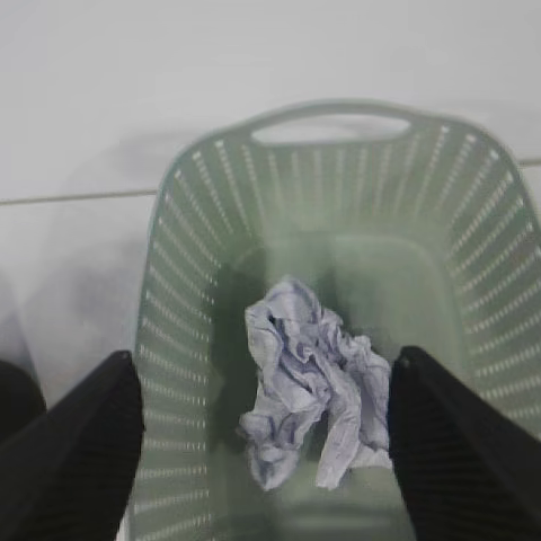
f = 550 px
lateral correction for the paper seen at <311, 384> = Right.
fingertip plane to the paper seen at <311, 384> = 100 millimeters.
